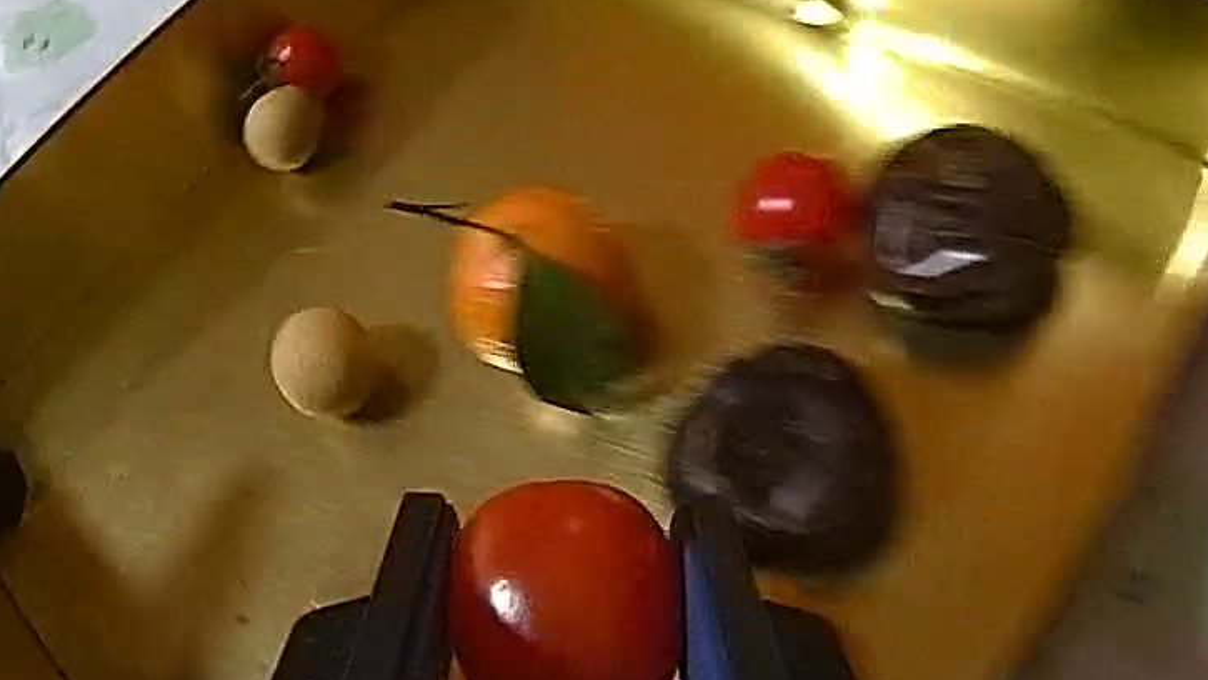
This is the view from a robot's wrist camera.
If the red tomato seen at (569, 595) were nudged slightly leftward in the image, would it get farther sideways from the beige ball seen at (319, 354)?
no
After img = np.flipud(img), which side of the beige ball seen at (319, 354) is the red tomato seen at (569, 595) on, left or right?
right
